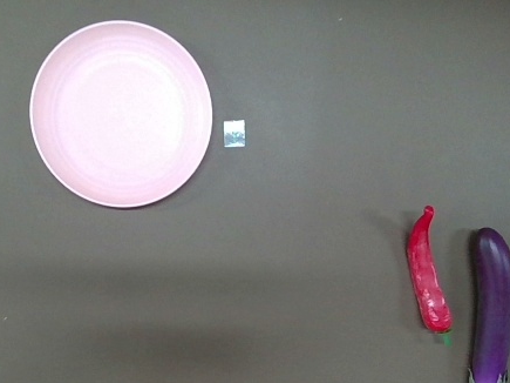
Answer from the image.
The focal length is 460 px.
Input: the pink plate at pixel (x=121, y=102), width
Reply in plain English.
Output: It measures about 19.8 cm.
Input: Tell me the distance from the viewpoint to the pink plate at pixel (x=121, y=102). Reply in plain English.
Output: Approximately 51.3 cm.
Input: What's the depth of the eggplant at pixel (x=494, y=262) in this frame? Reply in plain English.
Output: It's about 52.8 cm away.
